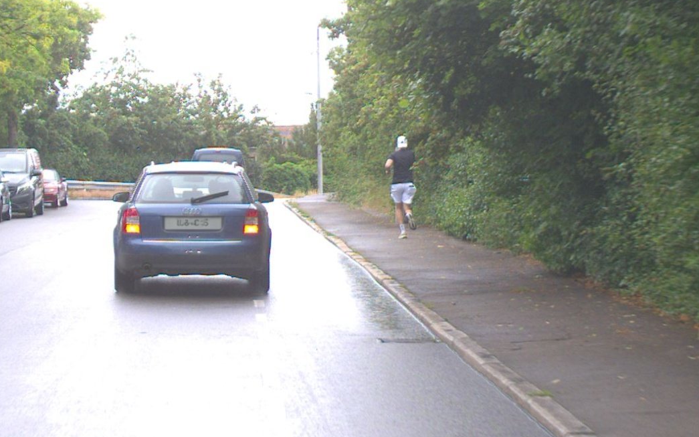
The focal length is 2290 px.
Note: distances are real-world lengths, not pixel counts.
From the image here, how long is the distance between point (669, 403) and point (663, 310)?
750cm

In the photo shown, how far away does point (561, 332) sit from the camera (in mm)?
19004

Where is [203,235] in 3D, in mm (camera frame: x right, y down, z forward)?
(-1541, 183, 24150)

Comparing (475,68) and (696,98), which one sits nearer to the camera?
(696,98)

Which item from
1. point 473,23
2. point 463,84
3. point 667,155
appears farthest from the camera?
point 463,84

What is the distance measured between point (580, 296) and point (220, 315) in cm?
393

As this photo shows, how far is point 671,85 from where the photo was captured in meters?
18.2

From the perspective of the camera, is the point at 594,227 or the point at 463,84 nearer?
the point at 594,227

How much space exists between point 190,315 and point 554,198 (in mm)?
7099

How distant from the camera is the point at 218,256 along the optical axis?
78.9 ft

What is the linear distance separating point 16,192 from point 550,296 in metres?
35.0

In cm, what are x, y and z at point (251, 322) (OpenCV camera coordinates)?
(-90, 96, 2106)

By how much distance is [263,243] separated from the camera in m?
24.2

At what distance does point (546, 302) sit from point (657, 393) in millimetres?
8669

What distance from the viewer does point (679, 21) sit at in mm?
17238

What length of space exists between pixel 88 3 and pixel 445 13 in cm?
5046

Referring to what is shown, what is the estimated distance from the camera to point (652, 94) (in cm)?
1948

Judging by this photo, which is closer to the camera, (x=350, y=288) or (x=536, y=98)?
(x=536, y=98)

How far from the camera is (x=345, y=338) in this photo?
1944 centimetres

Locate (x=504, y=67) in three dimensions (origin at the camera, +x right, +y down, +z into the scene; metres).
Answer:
(1.55, -1.51, 23.05)

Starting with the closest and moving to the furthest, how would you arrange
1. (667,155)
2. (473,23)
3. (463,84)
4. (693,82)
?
1. (693,82)
2. (667,155)
3. (473,23)
4. (463,84)

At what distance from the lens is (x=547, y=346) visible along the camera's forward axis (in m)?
17.7

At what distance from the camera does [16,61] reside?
7013cm
